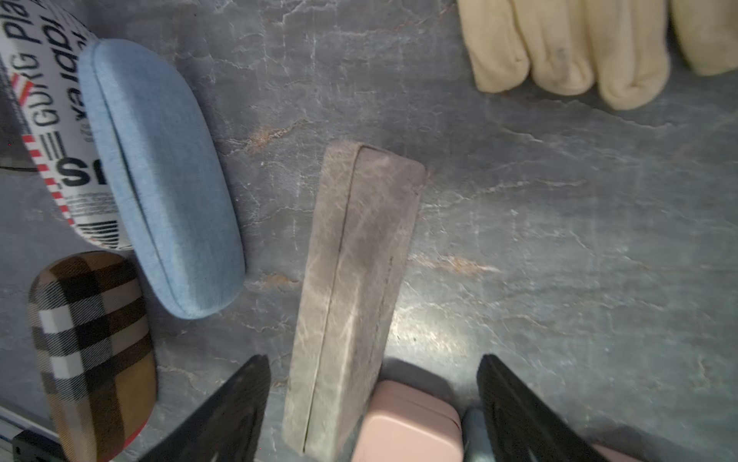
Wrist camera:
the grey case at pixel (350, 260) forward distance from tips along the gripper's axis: 4 centimetres.
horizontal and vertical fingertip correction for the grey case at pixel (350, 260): 1 centimetre left, then 2 centimetres up.
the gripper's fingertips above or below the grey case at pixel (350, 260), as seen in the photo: Below.
